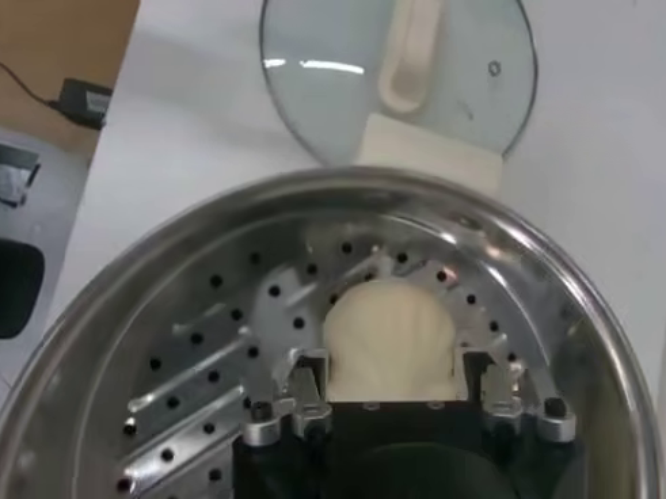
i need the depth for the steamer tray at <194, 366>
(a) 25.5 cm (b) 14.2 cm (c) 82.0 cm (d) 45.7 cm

a

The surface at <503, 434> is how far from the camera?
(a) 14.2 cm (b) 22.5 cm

a

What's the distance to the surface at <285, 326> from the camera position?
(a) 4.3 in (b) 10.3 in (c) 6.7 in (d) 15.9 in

b

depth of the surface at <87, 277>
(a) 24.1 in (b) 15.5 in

b

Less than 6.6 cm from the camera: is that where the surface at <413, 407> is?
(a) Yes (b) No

b

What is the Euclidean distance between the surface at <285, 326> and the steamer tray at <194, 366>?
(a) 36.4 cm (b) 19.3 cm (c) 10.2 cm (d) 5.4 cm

d

